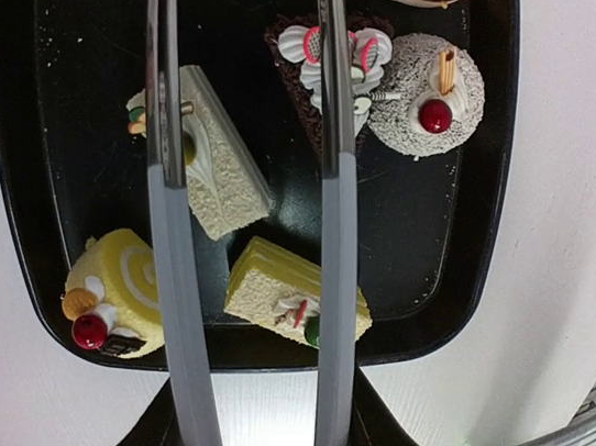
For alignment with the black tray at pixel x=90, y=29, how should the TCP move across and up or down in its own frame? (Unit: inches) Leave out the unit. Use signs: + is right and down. (-3.2, -3.3)
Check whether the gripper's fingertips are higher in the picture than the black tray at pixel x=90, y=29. no
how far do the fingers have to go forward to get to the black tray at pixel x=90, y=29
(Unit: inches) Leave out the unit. 4.3
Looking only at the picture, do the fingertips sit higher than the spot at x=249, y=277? no
